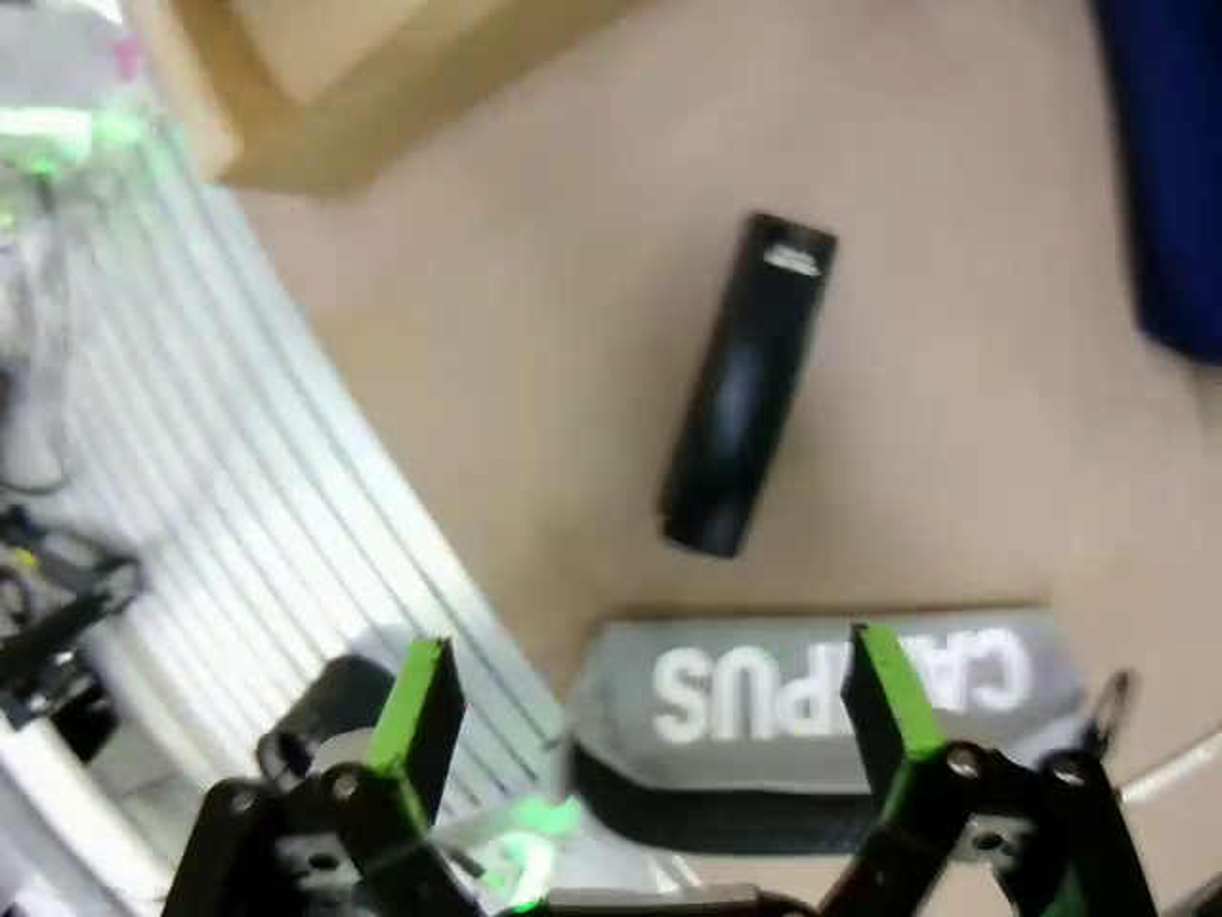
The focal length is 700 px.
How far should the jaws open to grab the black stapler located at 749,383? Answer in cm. About 3.0 centimetres across.
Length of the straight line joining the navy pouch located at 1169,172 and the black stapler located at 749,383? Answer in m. Somewhere around 0.192 metres.
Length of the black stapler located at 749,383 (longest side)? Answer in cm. 11.0 centimetres or so.
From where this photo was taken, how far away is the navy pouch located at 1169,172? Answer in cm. Estimated at 18.2 centimetres.
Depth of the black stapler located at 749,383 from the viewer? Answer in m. Somewhere near 0.210 metres.
